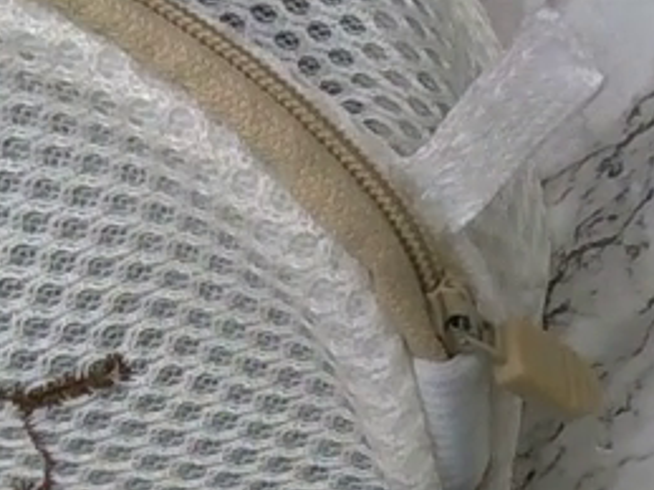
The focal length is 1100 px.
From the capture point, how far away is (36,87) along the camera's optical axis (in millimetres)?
131

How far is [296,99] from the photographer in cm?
12.7

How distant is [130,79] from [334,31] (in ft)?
0.096

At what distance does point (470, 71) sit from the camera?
159 mm

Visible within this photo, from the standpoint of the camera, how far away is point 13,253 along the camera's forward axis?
140 millimetres

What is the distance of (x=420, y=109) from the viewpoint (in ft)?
0.470

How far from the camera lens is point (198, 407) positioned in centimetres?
14.3

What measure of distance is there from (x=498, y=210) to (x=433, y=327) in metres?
0.023

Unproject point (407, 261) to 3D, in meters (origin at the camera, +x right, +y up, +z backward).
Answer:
(0.010, -0.002, -0.128)

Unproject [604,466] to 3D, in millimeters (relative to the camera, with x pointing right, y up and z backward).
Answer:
(54, -42, -204)

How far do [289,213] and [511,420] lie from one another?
4.1cm

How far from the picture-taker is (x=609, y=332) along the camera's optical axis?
207 millimetres

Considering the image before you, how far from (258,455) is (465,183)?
0.044m

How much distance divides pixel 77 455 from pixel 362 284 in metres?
0.050

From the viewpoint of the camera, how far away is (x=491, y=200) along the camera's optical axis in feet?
0.446

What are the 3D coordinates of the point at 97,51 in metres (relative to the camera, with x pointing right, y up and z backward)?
(-0.024, 0.020, -0.125)

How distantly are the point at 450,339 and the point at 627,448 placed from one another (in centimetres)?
9.1

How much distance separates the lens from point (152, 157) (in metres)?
0.131
